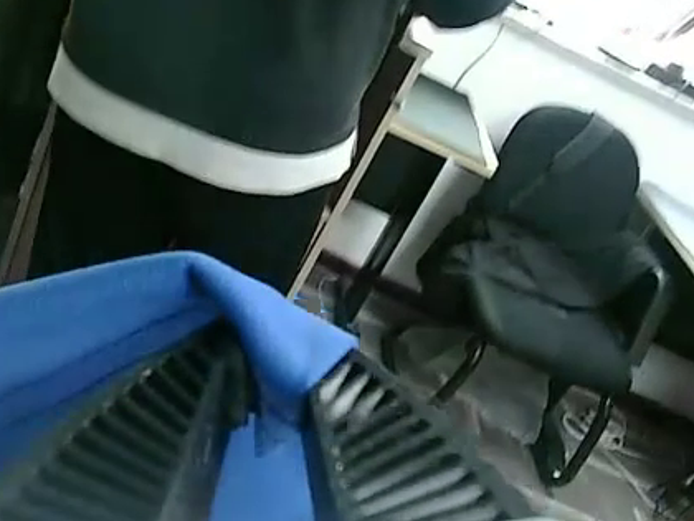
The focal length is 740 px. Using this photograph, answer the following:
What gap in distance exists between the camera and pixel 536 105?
2072 millimetres

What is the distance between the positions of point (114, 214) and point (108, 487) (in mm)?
898

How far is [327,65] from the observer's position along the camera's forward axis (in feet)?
2.588

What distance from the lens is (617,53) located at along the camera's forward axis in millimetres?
2011

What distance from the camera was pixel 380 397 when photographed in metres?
0.108

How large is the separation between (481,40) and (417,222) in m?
0.525

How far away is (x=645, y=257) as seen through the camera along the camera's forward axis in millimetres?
1894

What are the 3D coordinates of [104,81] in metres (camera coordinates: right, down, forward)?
(-0.273, -0.202, 0.822)

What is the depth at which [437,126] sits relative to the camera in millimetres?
1667

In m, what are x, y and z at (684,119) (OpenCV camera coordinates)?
(0.914, -0.382, 2.058)

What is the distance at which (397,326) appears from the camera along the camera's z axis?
2126 millimetres

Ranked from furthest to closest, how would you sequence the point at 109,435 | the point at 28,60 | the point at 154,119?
1. the point at 28,60
2. the point at 154,119
3. the point at 109,435

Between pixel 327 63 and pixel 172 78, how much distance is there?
0.172 metres

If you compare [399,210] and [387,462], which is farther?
[399,210]

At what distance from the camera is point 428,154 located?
1.870 m

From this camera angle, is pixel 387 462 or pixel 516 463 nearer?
pixel 387 462

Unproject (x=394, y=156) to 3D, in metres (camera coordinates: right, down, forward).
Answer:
(0.119, -0.263, 1.877)

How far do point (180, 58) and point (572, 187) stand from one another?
1353mm

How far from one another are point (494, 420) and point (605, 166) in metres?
0.727

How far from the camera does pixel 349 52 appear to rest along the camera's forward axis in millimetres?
790

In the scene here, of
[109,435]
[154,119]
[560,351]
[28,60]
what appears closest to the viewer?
[109,435]

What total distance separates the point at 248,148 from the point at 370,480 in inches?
30.17
